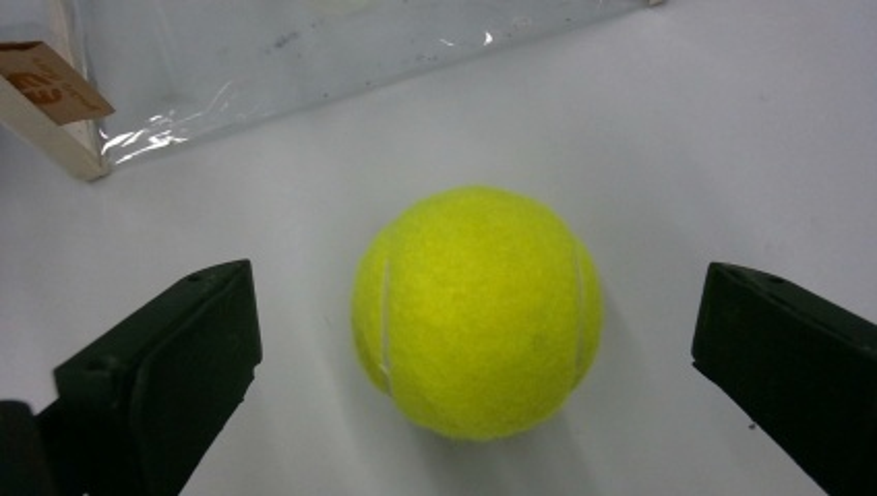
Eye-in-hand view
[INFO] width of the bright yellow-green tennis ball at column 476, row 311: 60 millimetres.
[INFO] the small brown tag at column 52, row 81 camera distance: 134 millimetres.
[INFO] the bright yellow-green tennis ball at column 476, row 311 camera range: 93 millimetres.
